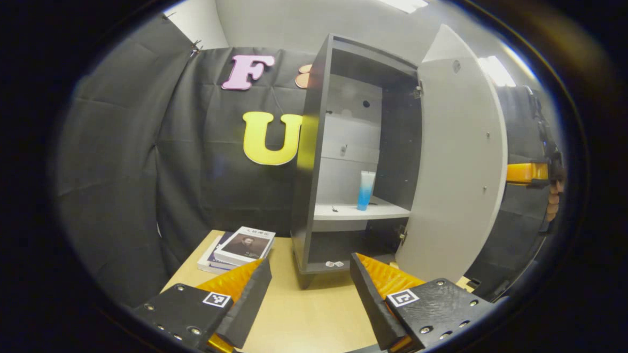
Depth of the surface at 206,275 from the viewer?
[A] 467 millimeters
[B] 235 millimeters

A

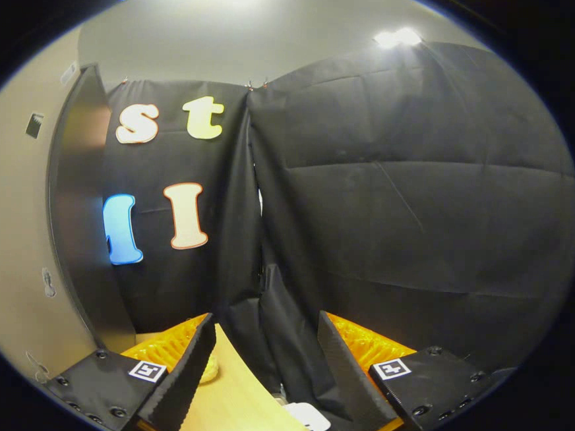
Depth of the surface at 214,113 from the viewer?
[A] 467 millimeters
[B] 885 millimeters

B

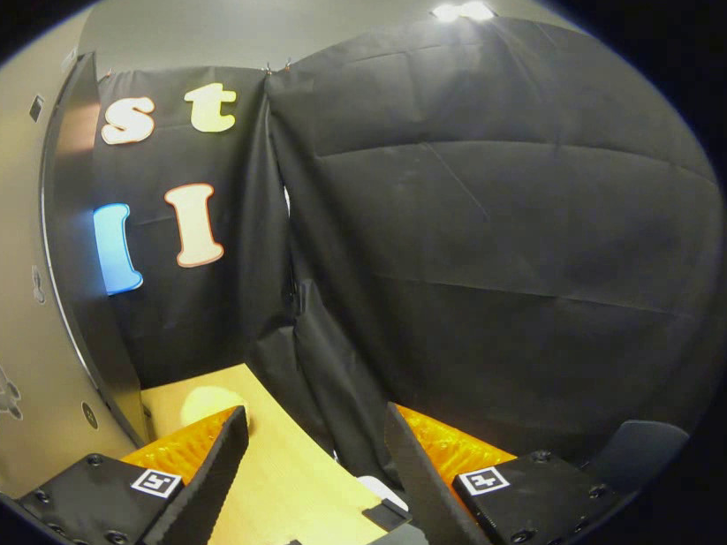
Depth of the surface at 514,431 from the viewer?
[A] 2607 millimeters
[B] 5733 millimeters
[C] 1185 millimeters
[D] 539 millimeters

D

